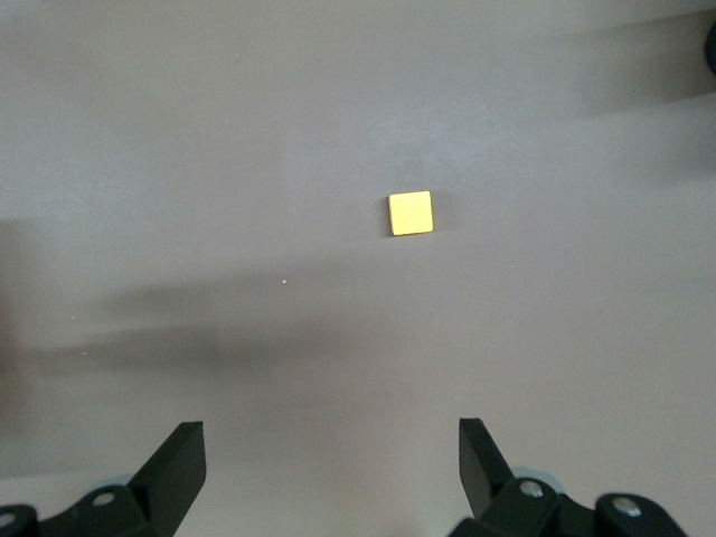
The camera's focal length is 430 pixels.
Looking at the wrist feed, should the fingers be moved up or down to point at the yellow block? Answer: up
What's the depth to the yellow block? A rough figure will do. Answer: approximately 0.53 m
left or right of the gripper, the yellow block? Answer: right
